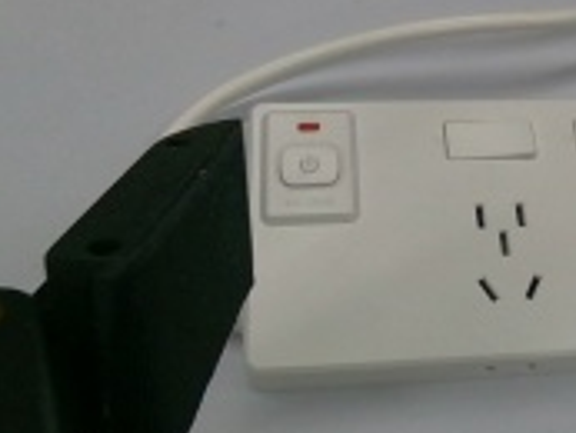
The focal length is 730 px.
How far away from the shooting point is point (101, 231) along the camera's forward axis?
0.08m

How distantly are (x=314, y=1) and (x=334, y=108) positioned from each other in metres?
0.07

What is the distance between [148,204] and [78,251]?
0.035ft

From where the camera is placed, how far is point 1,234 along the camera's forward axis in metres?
0.25

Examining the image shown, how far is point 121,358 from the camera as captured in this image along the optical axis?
0.08m

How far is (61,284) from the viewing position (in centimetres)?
7.8

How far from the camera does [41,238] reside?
250 mm

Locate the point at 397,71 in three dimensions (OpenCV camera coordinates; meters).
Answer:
(0.041, -0.054, 0.266)

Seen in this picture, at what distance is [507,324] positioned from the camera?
0.667 feet

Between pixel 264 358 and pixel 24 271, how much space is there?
0.09 meters

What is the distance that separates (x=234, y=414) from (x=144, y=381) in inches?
5.94

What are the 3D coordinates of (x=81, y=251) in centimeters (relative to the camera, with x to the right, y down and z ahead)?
(-2.0, 0.3, 7.8)

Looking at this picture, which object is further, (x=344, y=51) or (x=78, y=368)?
(x=344, y=51)

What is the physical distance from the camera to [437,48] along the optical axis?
0.883ft

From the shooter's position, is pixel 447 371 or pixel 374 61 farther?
pixel 374 61

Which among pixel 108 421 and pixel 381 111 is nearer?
pixel 108 421

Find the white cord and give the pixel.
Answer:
[394,34]

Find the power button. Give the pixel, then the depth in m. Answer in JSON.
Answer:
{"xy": [311, 164], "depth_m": 0.224}

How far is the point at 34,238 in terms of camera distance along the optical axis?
250mm
